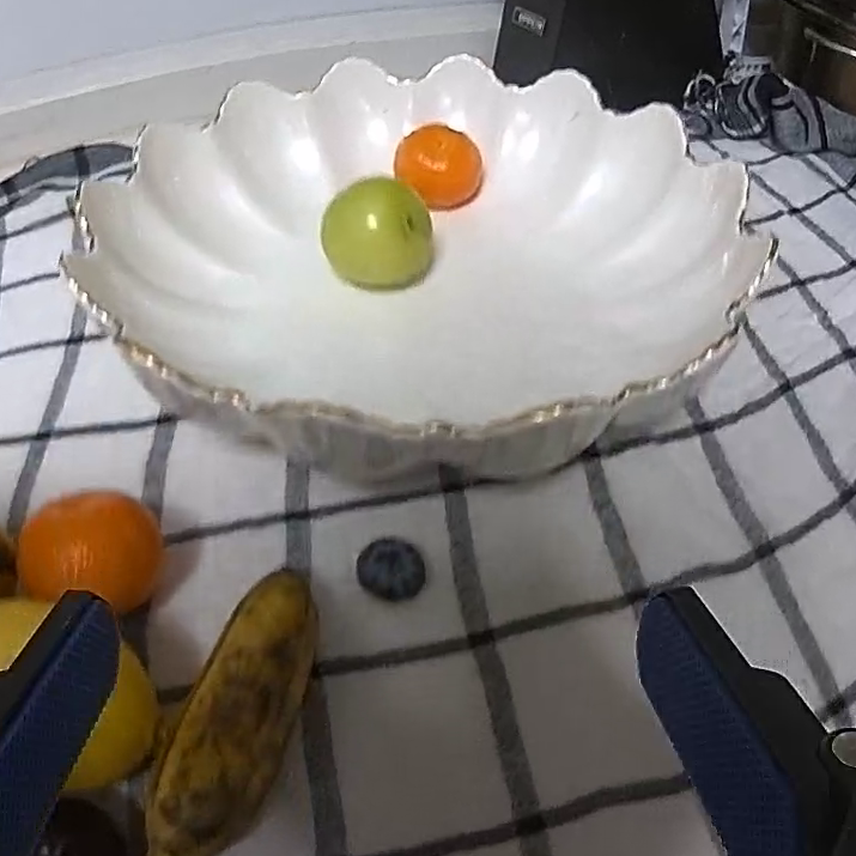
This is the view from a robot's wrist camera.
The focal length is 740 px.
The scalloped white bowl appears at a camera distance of 12.8 inches.
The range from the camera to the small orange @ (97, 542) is 8.0 inches.
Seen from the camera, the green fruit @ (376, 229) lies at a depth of 12.1 inches.
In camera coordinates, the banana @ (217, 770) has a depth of 6.5 inches.
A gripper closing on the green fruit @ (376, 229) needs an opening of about 1.9 inches.
